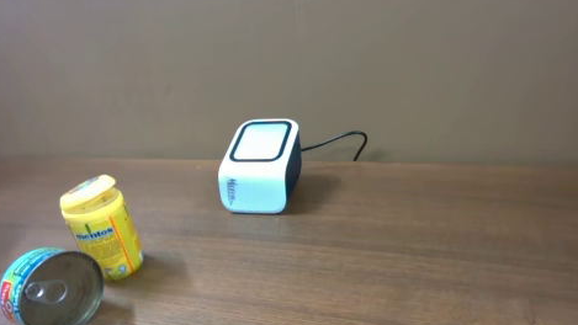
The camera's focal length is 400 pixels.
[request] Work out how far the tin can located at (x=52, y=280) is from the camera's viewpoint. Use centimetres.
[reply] About 33.4 cm.
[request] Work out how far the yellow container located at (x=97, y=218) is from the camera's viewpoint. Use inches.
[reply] About 15.2 in.
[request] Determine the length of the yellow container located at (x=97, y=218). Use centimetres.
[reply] About 10.4 cm.
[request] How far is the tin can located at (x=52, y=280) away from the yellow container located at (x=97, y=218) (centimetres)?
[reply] About 7.2 cm.
